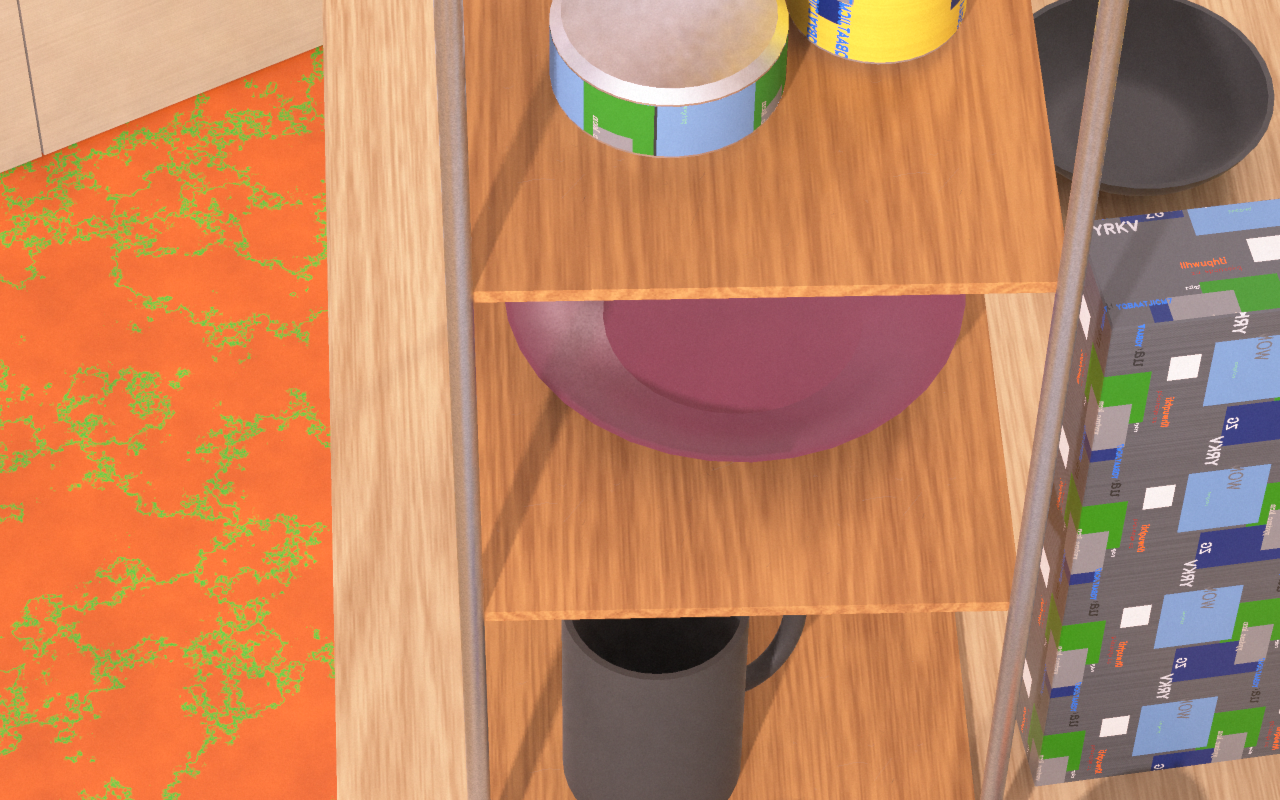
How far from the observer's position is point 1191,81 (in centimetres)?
185.8

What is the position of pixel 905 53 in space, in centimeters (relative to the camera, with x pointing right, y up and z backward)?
(9.6, 12.5, -133.9)

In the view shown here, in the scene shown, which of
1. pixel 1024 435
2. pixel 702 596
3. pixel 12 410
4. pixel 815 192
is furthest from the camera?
pixel 12 410

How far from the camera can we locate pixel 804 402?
1.479 meters

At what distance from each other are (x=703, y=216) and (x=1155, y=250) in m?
0.194

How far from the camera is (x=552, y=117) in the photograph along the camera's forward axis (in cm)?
132.8

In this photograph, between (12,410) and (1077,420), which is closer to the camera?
(1077,420)

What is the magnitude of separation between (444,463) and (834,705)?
223 millimetres

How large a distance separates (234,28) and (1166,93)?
121.1cm

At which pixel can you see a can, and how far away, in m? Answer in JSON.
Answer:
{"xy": [668, 71], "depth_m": 1.294}

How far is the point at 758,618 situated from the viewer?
164.8 cm

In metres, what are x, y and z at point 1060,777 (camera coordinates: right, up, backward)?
(0.181, -0.162, -1.596)

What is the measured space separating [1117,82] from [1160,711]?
415 mm

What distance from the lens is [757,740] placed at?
160.6 centimetres

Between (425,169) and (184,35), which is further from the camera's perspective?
(184,35)

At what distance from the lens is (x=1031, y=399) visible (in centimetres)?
173.7

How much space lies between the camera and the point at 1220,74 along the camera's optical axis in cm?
185.0

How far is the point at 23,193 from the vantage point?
113.26 inches
